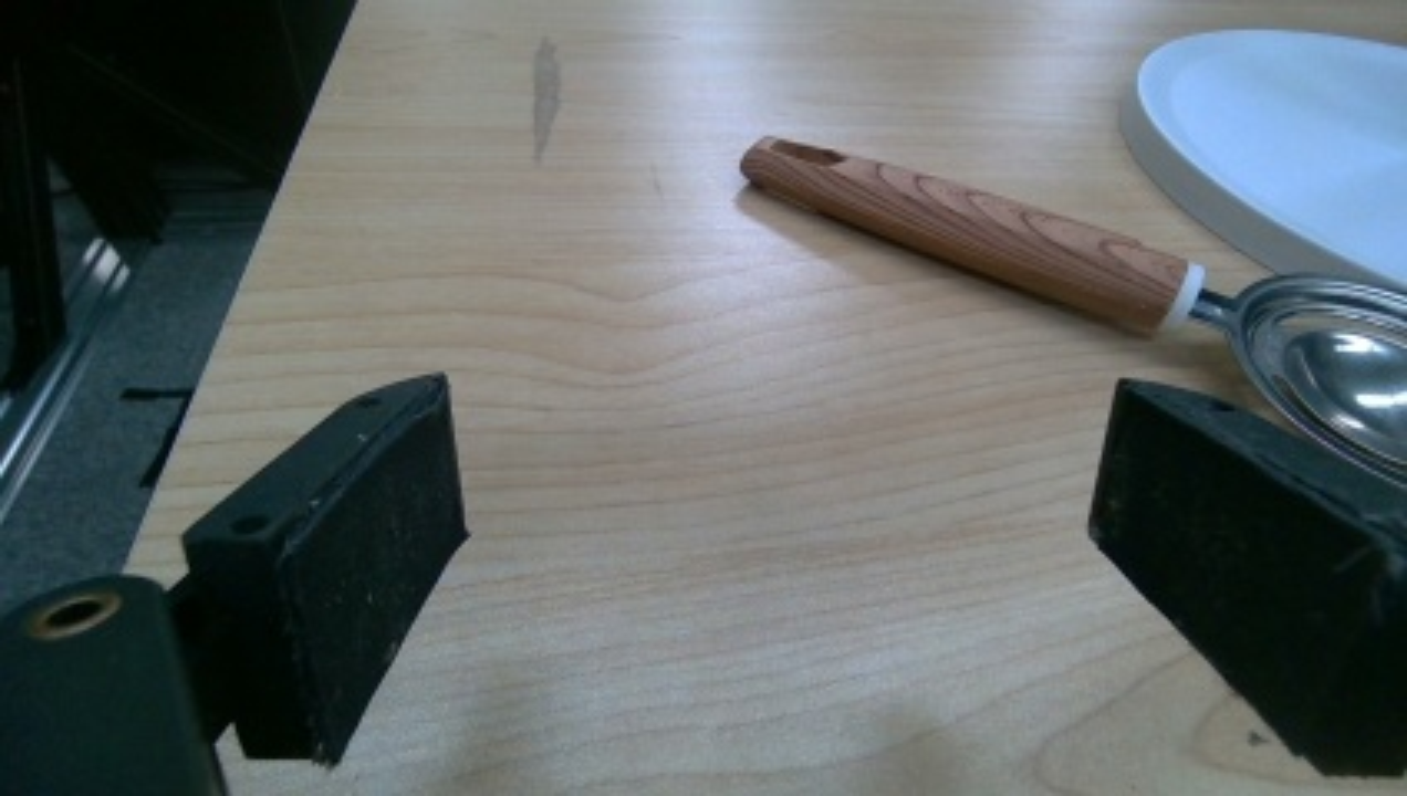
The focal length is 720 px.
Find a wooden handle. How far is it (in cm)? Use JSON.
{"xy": [1053, 257], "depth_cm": 17.7}
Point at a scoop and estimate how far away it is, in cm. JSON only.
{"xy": [1312, 326], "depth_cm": 17.4}
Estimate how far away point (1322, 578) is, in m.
0.065
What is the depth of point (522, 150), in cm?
22.1
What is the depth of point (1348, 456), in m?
0.148
